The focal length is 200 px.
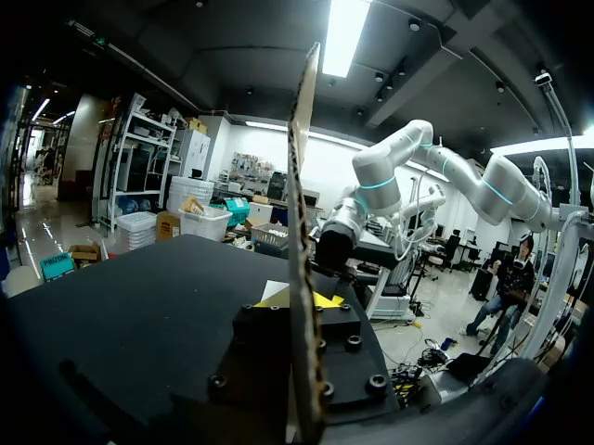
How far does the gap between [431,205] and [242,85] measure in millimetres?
4679

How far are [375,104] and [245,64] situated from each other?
2.77 meters

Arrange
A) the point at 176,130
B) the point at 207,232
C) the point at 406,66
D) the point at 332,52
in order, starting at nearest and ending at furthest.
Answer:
the point at 207,232 < the point at 332,52 < the point at 406,66 < the point at 176,130

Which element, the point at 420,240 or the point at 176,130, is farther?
the point at 176,130

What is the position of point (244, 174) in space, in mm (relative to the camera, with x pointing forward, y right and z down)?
(4957, -1427, -1138)

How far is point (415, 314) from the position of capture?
1.73m

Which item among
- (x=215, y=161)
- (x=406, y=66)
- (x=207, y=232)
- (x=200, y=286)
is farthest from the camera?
(x=215, y=161)

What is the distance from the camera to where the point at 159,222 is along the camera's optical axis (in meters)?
1.62

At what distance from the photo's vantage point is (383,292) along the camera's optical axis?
1.58 meters

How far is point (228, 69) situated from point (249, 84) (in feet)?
2.61

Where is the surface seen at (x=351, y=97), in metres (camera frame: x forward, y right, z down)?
(3.579, 1.144, -2.613)

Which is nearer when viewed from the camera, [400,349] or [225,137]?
[400,349]

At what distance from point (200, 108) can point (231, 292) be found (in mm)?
5430

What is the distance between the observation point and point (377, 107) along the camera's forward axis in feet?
10.81

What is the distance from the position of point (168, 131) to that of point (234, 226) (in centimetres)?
283.3

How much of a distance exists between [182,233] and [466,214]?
6.99 m

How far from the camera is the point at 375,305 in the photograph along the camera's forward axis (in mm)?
1402

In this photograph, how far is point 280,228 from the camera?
152.4 cm

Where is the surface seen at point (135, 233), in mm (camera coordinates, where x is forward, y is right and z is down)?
(1324, -1477, 140)

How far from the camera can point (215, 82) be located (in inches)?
142.25

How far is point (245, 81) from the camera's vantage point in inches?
140.30

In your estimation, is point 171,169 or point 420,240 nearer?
point 420,240

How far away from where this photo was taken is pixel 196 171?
3.29m
